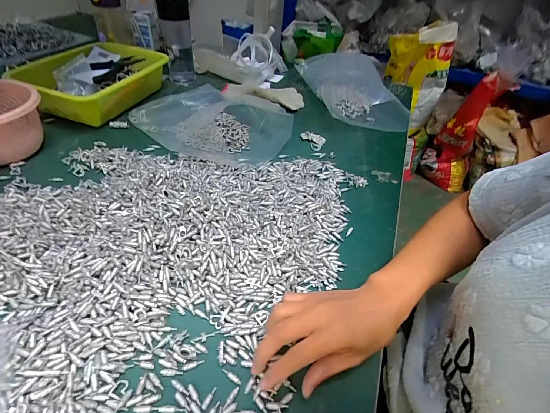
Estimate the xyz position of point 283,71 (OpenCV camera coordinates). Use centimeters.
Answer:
(2.5, -40.2, 85.4)

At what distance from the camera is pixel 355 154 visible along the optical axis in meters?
0.551

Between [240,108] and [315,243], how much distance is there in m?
0.382

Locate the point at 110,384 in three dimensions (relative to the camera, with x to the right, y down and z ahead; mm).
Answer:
(-145, 157, 252)

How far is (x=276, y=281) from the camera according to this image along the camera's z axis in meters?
0.336

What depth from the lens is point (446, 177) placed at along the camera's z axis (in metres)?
1.777

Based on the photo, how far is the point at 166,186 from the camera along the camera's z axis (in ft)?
1.343

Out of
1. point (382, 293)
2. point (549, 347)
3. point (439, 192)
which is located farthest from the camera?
point (439, 192)

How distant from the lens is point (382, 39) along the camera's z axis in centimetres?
171.0

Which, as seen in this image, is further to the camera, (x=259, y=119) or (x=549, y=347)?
(x=259, y=119)

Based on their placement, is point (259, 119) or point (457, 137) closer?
point (259, 119)

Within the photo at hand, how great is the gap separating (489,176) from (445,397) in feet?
0.793

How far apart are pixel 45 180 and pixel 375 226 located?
0.506 metres

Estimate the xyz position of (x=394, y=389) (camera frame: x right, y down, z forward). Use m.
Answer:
(0.144, 0.220, 0.343)

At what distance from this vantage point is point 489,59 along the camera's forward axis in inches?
61.49

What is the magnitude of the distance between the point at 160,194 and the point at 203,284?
14.9cm

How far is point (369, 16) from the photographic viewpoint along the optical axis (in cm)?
167.5

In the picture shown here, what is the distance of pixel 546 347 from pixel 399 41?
1589 mm

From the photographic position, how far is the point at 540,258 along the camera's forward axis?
19.9cm

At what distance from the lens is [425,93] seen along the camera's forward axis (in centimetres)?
149.5

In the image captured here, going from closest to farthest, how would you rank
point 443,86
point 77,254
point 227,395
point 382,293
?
point 227,395, point 382,293, point 77,254, point 443,86

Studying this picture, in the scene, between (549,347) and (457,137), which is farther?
(457,137)

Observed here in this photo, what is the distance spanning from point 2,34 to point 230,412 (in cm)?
111.9
